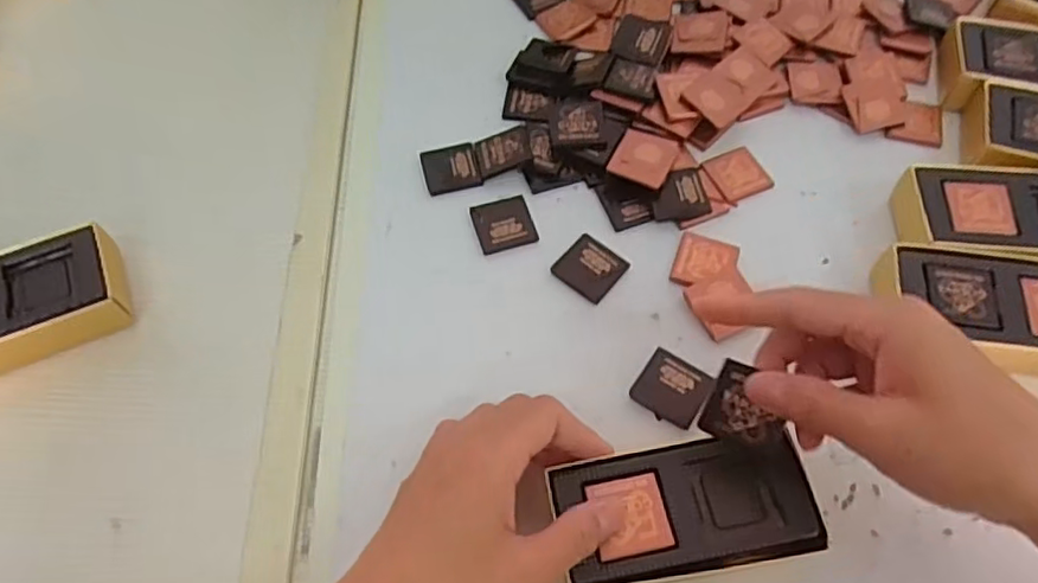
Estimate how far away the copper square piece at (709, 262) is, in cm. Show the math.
Opposite edges: (677, 250), (736, 268)
Real size ≈ 3.5 cm
Size in pixels = √((736 - 677)² + (268 - 250)²) = 62 px
Focal length ≈ 720 px
Depth = focal length · real size / size in pixels = 720 · 3.5 / 62 = 40.6 cm
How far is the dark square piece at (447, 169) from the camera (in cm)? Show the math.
Opposite edges: (423, 175), (477, 162)
Real size ≈ 3.5 cm
Size in pixels = √((477 - 423)² + (175 - 162)²) = 56 px
Depth = focal length · real size / size in pixels = 720 · 3.5 / 56 = 45.0 cm
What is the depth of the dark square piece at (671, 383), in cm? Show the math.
Opposite edges: (641, 371), (701, 408)
Real size ≈ 3.7 cm
Size in pixels = √((701 - 641)² + (408 - 371)²) = 70 px
Depth = focal length · real size / size in pixels = 720 · 3.7 / 70 = 38.1 cm
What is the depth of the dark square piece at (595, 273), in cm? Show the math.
Opposite edges: (565, 251), (614, 286)
Real size ≈ 3.4 cm
Size in pixels = √((614 - 565)² + (286 - 251)²) = 60 px
Depth = focal length · real size / size in pixels = 720 · 3.4 / 60 = 40.8 cm
